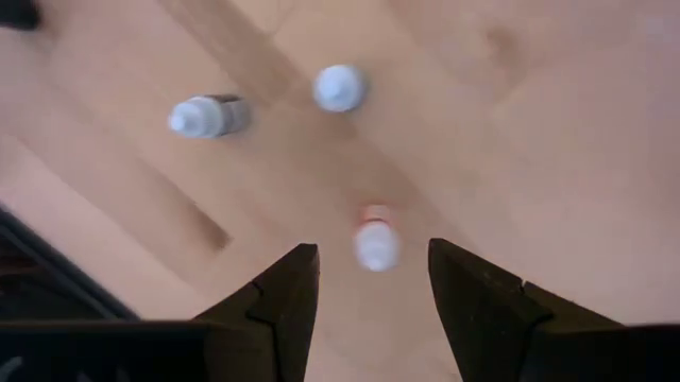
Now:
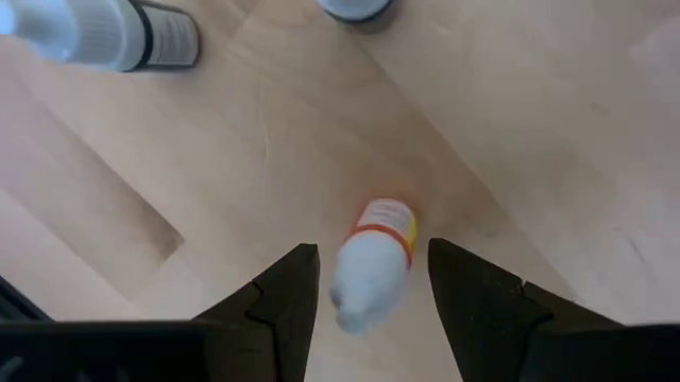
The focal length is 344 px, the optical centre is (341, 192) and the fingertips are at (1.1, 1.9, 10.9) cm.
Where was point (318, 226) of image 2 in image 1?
[324, 225]
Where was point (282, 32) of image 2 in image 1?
[295, 109]
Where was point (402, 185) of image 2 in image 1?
[375, 195]
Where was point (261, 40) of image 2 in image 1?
[285, 114]
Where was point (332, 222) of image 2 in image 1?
[333, 222]
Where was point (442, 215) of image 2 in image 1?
[405, 212]
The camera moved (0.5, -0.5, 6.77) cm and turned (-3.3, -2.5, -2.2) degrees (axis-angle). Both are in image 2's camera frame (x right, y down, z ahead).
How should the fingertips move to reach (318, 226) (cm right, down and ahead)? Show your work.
Same point in image 1: (324, 225)
Lens distortion: small, but there's too little parallax to triangulate reliably
Depth ≈ 11.5 cm
Right of the camera = (x - centre x) × depth / focal length = (318 - 341) × 11.5 / 344 = -0.8 cm
Down from the camera = (y - centre y) × depth / focal length = (226 - 192) × 11.5 / 344 = 1.1 cm
Offset = (right, down, depth) - fingertips = (-0.8, 1.1, 11.5) - (1.1, 1.9, 10.9) = (-1.9, -0.8, 0.6) cm
Between the fingers? maybe
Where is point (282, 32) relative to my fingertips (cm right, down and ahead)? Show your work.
Same point in image 1: (295, 109)
Lens distortion: small
With the camera's turn undone = (295, 109) rotated by (3.3, 2.5, 2.2) degrees = (313, 87)
Disparity in y = 87 - 32 = 55 px
Pixels from centre = 87 - 192 = -105 px
Depth = (focal length × move down - pixels from centre × move ahead) / disparity = (344 × (-0.5) - (-105) × 6.77) / 55 = (-172 - (-710.85)) / 55 = 538.85 / 55 = 9.8 cm
Right of the camera = (x - centre x) × depth / focal length = (282 - 341) × 9.8 / 344 = -1.7 cm
Down from the camera = (y - centre y) × depth / focal length = (32 - 192) × 9.8 / 344 = -4.6 cm
Offset = (right, down, depth) - fingertips = (-1.7, -4.6, 9.8) - (1.1, 1.9, 10.9) = (-2.8, -6.5, -1.1) cm
Between the fingers? no
